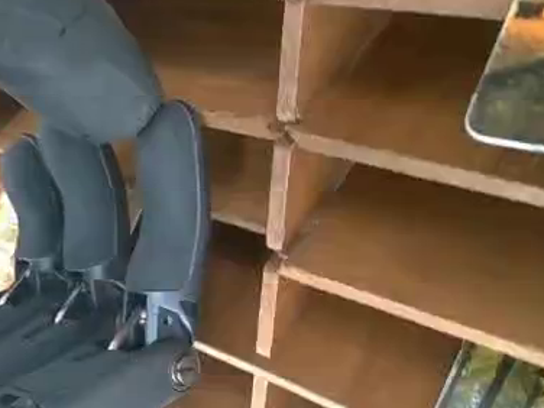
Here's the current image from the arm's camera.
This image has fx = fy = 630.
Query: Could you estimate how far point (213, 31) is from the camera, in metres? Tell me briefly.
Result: About 0.151 m from the camera.
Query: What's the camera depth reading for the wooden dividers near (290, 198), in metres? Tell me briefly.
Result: It's about 0.128 m away.
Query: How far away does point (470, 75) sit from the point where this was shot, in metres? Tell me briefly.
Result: Approximately 0.122 m.
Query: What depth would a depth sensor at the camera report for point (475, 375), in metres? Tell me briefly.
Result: 0.136 m from the camera.
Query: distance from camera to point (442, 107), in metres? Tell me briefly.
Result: It's roughly 0.119 m from the lens.
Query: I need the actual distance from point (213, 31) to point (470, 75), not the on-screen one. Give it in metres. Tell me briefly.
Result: Straight line: 0.060 m.
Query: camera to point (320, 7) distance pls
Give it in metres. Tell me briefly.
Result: Approximately 0.116 m.
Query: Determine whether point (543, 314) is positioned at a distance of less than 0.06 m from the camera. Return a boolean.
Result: False
